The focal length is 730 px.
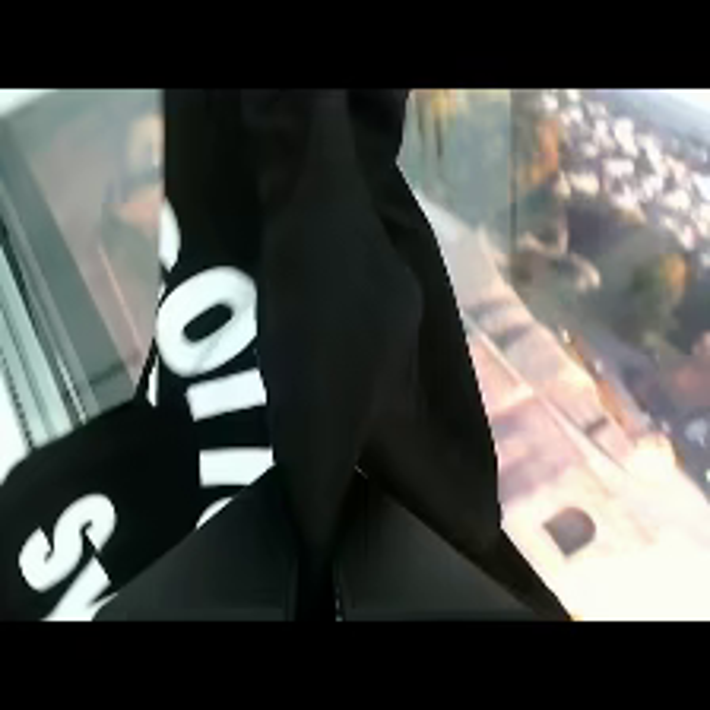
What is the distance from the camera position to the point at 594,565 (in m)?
0.477

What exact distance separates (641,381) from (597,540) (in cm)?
13.9

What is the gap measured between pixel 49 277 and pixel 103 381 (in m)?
0.186

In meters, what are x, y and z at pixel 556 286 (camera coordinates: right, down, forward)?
(0.213, -0.092, 0.625)

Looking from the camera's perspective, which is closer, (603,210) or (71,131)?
(603,210)

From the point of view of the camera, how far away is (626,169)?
68.7cm

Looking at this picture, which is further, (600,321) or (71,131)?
(71,131)

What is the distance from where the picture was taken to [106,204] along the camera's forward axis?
2.795 feet

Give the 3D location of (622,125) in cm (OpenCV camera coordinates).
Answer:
(31.2, -26.6, 72.4)

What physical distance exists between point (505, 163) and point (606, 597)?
451mm

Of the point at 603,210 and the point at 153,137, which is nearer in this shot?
the point at 603,210

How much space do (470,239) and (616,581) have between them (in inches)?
13.56

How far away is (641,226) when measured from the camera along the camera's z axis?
64.1 cm

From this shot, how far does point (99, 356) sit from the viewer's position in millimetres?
705

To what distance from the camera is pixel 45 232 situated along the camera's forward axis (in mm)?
847

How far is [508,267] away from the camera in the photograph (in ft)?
2.134

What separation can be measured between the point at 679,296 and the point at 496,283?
0.146 metres

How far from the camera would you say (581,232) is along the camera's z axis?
25.77 inches

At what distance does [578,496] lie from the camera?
51.0 cm

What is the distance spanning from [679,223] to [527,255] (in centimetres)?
12.9

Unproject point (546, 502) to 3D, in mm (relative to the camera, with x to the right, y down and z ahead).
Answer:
(168, 77, 512)
